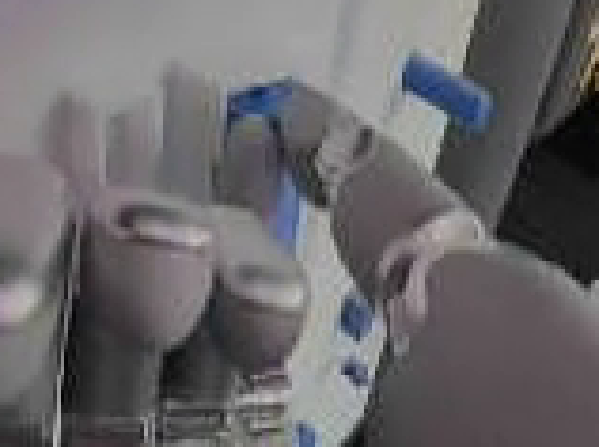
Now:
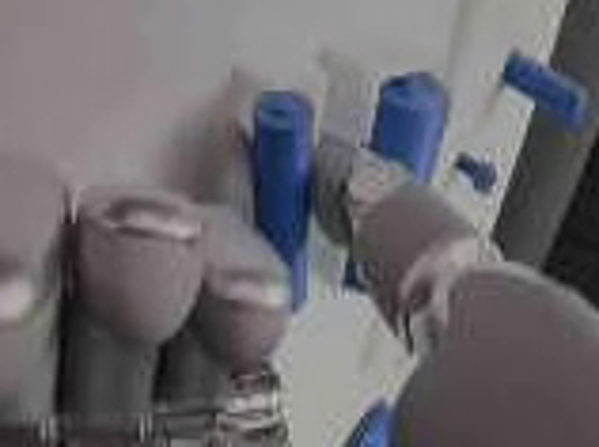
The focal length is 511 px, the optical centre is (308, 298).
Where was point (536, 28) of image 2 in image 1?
[446, 34]
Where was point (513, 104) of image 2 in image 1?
[420, 112]
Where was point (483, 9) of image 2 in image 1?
[368, 14]
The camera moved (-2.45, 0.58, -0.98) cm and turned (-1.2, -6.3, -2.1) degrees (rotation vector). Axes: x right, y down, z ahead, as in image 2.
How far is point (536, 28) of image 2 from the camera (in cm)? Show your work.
Match in image 1: (446, 34)
Lens distortion: too large to triangulate
Estimated depth ≈ 27.3 cm
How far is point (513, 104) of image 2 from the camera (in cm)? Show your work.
Match in image 1: (420, 112)
Lens distortion: too large to triangulate
Estimated depth ≈ 29.9 cm
